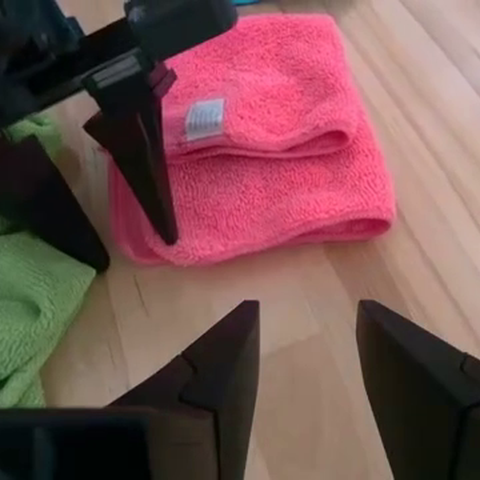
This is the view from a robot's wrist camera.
**Question:** What would you say the width of the small white tag is (millimeters)? A rough figure will do. Tell me briefly.
**Answer:** Looks like 19 mm.

**Question:** how far away is the small white tag from the camera in this shot
In millimeters, please. A rough figure will do. Answer in a sentence.
**Answer:** It's about 231 mm away.

**Question:** What's the 3D distance the folded pink towel at (252, 154) to the small white tag at (204, 118) (millimeters)? A rough figure will do. Answer in a sentence.
**Answer:** It's about 32 mm.

